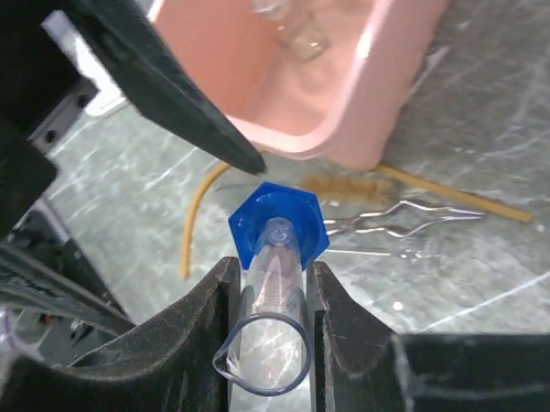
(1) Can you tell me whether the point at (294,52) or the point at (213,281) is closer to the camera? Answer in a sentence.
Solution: Pretty sure it's the point at (213,281).
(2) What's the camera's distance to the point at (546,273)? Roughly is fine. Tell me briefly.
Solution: Roughly 36 centimetres.
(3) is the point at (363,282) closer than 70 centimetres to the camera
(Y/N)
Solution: Y
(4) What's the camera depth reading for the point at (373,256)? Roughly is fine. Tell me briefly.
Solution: Looks like 43 centimetres.
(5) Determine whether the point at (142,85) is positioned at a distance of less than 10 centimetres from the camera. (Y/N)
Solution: N
